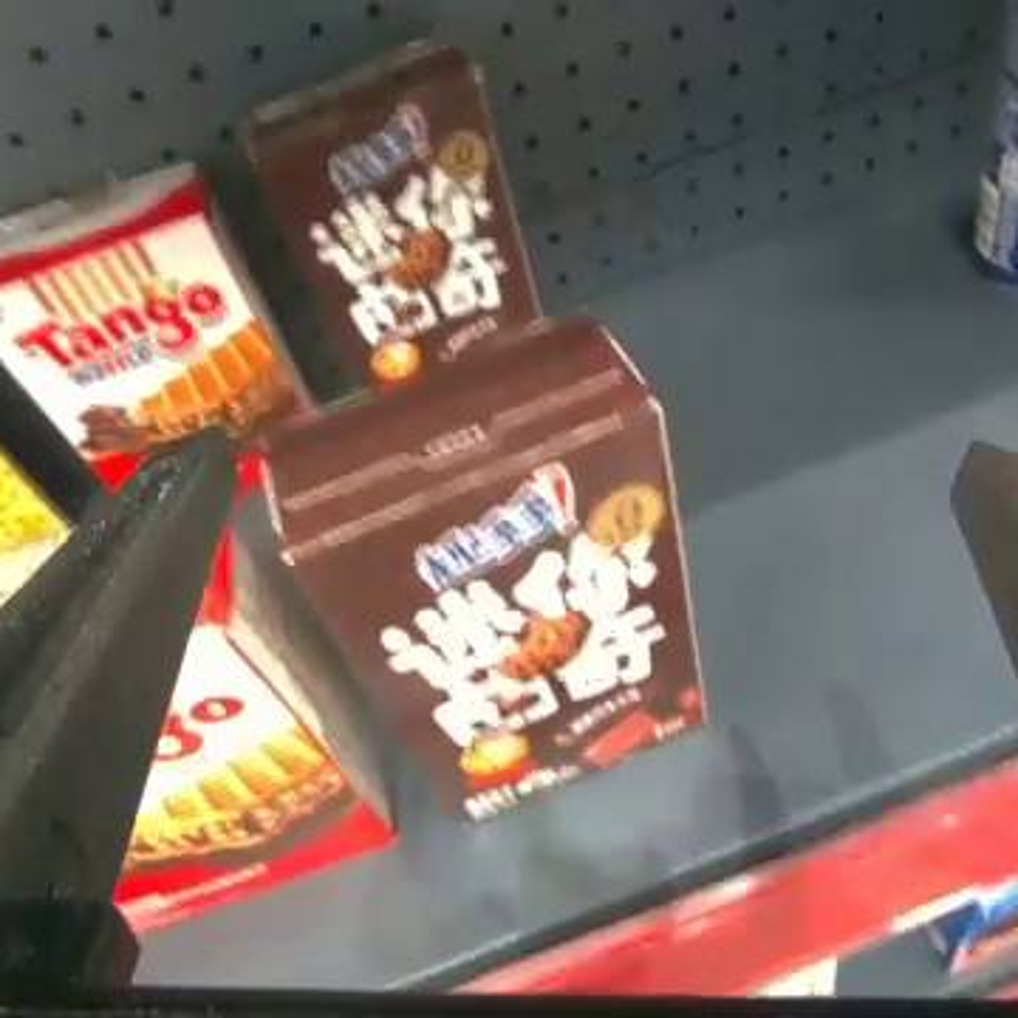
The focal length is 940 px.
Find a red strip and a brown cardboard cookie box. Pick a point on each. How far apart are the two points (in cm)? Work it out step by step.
Red strip: at (807, 906), depth ≈ 29.6 cm
Brown cardboard cookie box: at (518, 578), depth ≈ 23.5 cm
Offset in the image plane ≈ 14.2 cm
Depth offset = 29.6 − 23.5 = 6.1 cm
Straight-line distance = √(offset in the image plane² + depth offset²) = √(14.2² + 6.1²) = 15.5 cm
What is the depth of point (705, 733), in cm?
32.5
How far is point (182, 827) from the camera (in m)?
0.275
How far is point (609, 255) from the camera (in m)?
0.485
